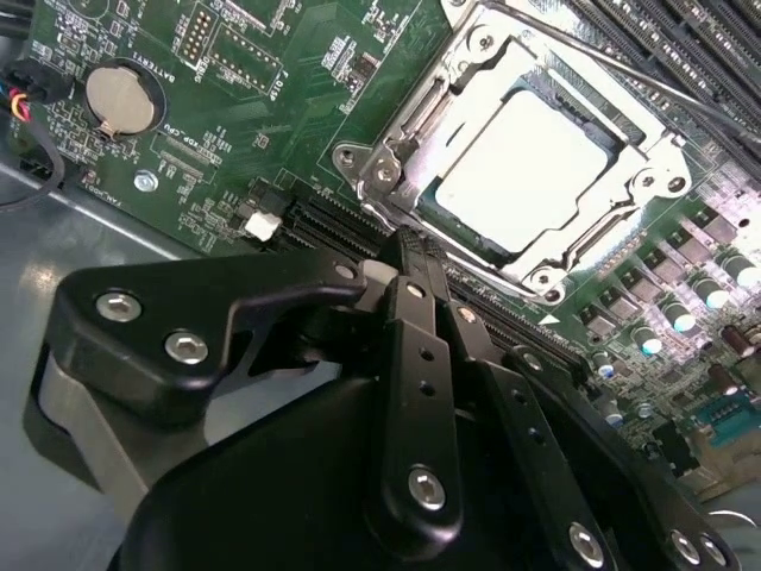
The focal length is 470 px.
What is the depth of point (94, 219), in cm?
16.0
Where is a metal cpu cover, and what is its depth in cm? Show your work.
Location: (524, 177)
Edge pixels: (453, 249), (592, 60)
Span in pixels = sqrt((592 - 453)^2 + (249 - 60)^2) = 235 px
Actual span ≈ 7.1 cm
Distance = focal length * actual span / span in pixels = 470 * 7.1 / 235 = 14.2 cm
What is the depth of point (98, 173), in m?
0.16
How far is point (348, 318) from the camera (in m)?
0.11
